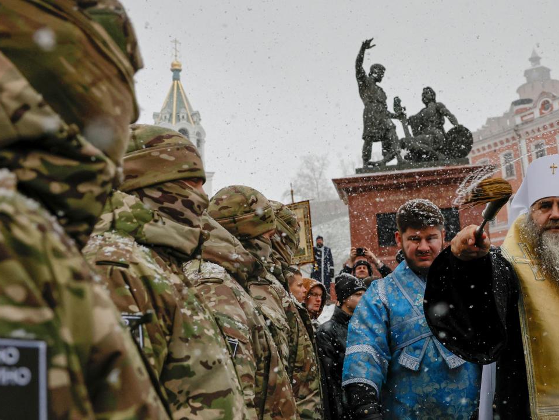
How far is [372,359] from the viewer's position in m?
3.65

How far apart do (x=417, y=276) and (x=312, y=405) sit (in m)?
1.09

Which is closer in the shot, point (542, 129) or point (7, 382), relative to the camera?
point (7, 382)

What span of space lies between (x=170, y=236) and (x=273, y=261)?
2858mm

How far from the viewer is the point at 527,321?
3307 mm

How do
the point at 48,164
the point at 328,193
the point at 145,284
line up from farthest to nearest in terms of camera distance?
the point at 328,193 → the point at 145,284 → the point at 48,164

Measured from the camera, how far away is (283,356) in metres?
3.54

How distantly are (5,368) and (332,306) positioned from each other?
40.7 feet

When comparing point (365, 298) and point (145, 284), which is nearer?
point (145, 284)

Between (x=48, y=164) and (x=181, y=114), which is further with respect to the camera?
(x=181, y=114)

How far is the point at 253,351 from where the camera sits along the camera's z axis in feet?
9.64

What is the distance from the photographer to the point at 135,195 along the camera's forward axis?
7.49ft

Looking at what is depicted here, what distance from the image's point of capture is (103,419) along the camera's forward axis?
931 mm

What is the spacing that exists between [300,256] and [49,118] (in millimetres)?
9347

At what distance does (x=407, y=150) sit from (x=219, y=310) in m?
11.7

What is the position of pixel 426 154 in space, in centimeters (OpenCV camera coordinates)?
(321, -121, 1346)

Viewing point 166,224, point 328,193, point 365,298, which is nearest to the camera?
point 166,224

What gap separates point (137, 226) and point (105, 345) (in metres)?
1.13

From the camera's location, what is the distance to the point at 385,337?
12.4 feet

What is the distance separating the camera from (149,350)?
1.65 m

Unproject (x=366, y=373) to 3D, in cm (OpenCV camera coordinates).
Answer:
(50, 94, 358)

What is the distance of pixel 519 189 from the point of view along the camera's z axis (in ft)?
13.2

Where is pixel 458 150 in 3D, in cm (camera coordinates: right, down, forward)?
(394, -131, 1354)
